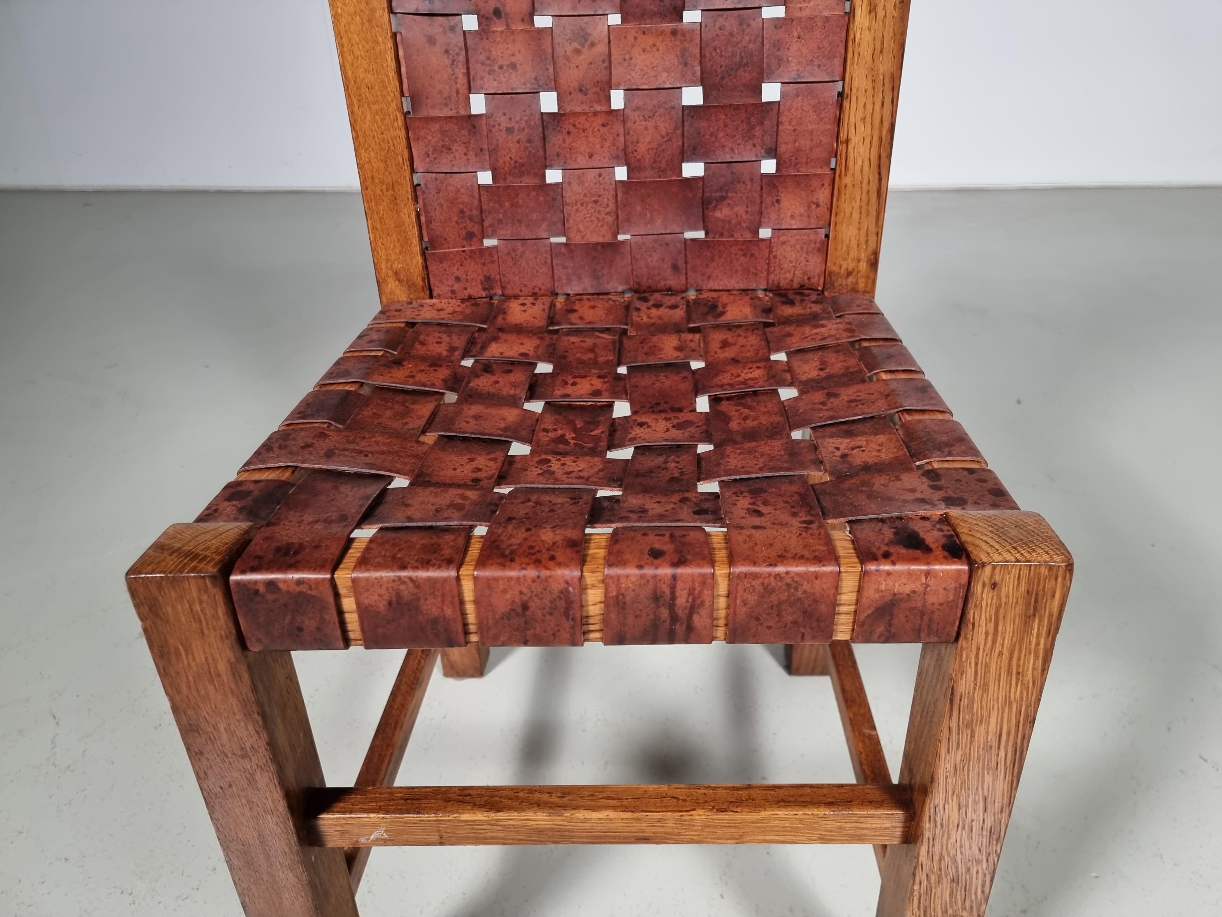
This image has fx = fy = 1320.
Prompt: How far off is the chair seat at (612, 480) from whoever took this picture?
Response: It's about 75.7 cm away.

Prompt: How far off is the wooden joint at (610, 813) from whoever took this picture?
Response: It's about 76.2 cm away.

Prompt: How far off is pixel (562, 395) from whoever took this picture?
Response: It's about 84.9 cm away.

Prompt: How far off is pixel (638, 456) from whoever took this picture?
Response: It's about 78.2 cm away.

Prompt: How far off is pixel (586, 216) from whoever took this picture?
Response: It's about 97.0 cm away.

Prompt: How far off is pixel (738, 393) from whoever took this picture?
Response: It's about 84.6 cm away.

